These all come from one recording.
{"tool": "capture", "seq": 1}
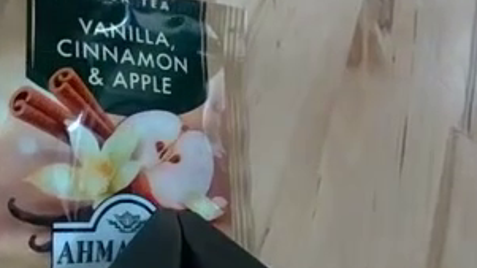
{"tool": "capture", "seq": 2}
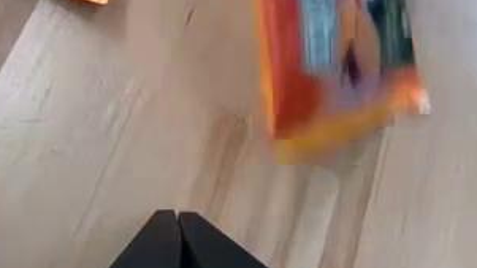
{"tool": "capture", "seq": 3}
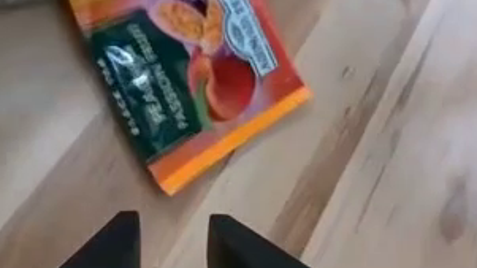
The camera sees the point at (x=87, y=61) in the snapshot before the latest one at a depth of 93 mm.
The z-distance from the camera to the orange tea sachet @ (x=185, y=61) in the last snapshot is 161 mm.
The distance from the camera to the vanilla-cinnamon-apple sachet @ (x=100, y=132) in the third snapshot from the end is 93 mm.
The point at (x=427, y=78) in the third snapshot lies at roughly 255 mm from the camera.
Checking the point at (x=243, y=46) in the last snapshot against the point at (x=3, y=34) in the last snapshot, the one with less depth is the point at (x=3, y=34) in the last snapshot.
